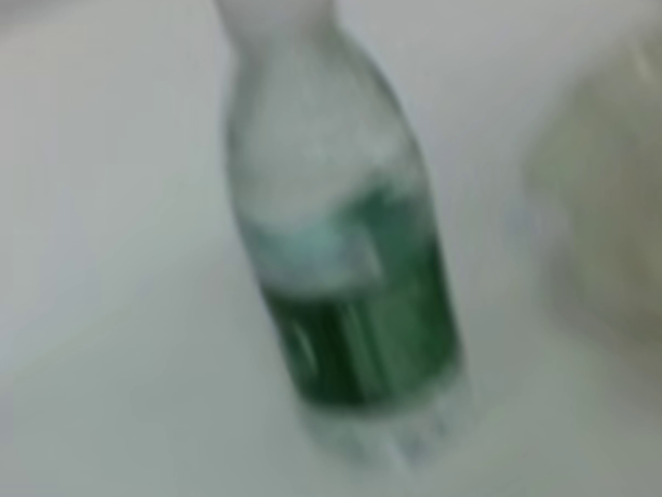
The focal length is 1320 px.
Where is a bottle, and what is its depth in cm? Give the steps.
Pixel: (338, 248)
Endpoints: (234, 222), (426, 174)
Apparent span = √((426 − 234)² + (222 − 174)²) = 198 px
Physical span ≈ 5.8 cm
Distance = focal length × physical span ÷ apparent span = 1320 × 5.8 ÷ 198 = 38.7 cm
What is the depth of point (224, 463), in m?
0.467
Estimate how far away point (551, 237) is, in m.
0.523
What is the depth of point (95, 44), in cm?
76.7
